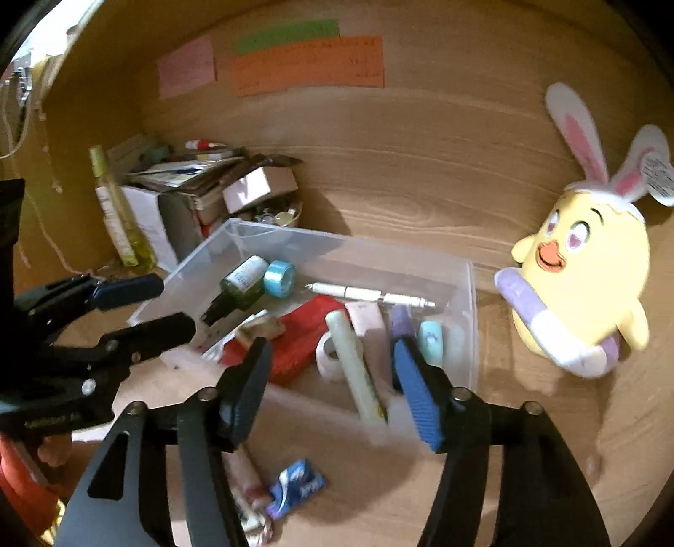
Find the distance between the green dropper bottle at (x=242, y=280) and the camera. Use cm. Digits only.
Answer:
25.0
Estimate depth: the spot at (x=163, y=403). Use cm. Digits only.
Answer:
19.1
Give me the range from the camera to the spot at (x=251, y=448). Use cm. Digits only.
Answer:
16.8
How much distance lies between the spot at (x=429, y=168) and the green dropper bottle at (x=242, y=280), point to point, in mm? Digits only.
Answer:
240
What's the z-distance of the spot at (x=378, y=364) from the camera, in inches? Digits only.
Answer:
8.1
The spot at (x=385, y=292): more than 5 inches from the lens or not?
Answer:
Yes.
